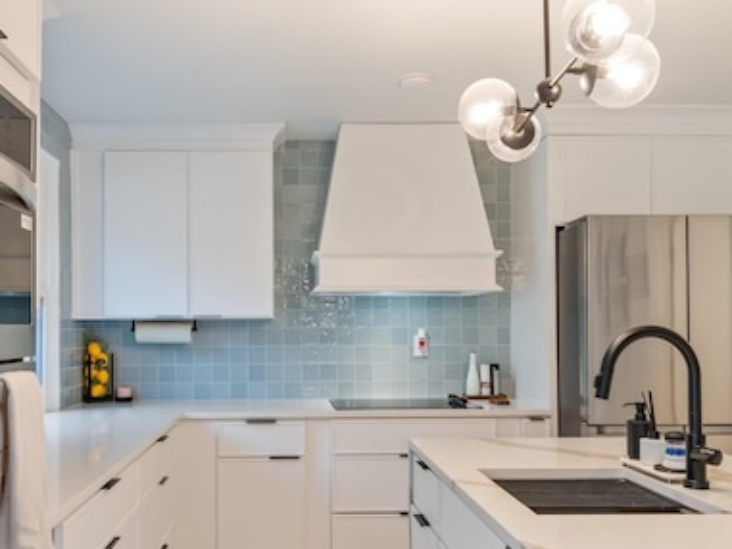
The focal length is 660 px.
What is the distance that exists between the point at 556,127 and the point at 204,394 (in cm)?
235

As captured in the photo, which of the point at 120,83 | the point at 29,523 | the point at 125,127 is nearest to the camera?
the point at 29,523

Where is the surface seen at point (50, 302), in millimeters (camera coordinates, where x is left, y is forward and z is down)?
(1540, 3084, 134)

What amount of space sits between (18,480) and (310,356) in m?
2.88

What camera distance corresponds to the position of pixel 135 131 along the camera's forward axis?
3410mm

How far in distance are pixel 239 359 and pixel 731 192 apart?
273 cm

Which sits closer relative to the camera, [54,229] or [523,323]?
[54,229]

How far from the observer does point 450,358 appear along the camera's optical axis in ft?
12.8

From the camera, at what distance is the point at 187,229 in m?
3.43

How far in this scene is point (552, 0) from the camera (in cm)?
233

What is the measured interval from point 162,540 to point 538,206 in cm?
247

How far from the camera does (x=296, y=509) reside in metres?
3.16

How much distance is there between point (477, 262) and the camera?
355 centimetres

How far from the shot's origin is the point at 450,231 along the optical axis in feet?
11.7

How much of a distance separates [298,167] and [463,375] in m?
1.54

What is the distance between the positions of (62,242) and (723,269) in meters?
3.18

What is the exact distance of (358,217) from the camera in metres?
3.51

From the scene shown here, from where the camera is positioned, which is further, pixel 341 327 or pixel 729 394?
pixel 341 327

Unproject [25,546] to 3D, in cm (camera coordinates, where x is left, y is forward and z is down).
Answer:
(52, 94, 41)

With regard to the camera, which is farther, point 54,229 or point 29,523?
point 54,229

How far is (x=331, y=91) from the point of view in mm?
3074

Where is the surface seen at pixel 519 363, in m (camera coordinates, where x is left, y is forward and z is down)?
(-0.85, 3.80, 0.51)

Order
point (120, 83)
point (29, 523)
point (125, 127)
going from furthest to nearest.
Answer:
point (125, 127) > point (120, 83) > point (29, 523)
